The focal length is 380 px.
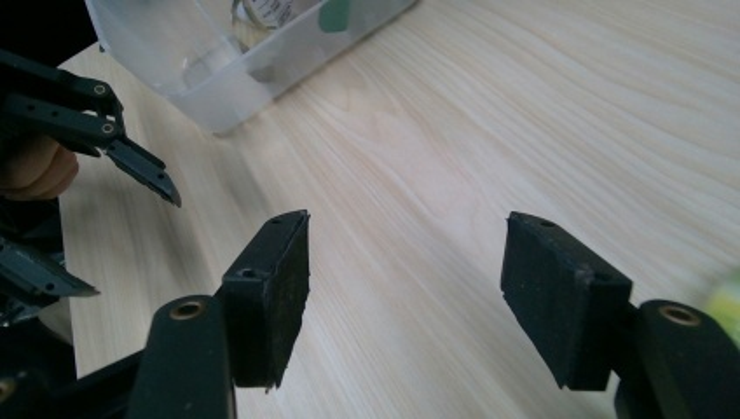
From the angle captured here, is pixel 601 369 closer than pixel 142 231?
Yes

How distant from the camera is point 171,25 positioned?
343 millimetres

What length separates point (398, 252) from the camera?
21.1cm

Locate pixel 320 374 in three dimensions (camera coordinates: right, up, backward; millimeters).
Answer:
(-25, -83, -190)

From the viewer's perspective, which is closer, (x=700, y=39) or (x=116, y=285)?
(x=700, y=39)

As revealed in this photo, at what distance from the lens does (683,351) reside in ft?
0.183

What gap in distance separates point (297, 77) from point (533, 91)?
0.174 metres

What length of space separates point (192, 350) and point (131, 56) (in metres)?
0.287

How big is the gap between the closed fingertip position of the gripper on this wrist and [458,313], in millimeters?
93

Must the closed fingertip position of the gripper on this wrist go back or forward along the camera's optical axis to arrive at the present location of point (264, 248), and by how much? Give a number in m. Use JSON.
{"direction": "back", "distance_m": 0.033}

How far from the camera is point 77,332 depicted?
9.75 inches

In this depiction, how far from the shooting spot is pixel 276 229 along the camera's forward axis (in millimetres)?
89

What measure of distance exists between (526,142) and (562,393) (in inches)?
5.28

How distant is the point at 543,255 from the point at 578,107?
0.180m

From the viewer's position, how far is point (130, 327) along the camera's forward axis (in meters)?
0.238

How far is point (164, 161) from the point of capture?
0.311m

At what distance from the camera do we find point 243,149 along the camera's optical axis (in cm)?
29.1

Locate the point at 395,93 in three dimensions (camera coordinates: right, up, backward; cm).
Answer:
(1.9, 8.4, -27.4)

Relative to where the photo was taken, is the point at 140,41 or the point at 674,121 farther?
the point at 140,41

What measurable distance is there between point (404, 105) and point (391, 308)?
0.467ft

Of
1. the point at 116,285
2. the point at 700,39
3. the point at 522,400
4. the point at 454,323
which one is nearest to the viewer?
the point at 522,400

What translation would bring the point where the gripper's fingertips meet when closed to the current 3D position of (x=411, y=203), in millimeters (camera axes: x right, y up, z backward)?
(16, 10, -112)

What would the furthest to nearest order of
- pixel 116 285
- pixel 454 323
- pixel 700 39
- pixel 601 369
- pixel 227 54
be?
pixel 227 54 → pixel 116 285 → pixel 700 39 → pixel 454 323 → pixel 601 369

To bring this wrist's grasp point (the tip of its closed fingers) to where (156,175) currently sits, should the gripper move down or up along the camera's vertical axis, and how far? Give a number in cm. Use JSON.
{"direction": "up", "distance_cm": 2.4}

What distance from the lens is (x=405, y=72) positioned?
0.925 ft

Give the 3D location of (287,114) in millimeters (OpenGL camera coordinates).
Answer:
(-64, 74, -296)

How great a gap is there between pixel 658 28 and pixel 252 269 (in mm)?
290
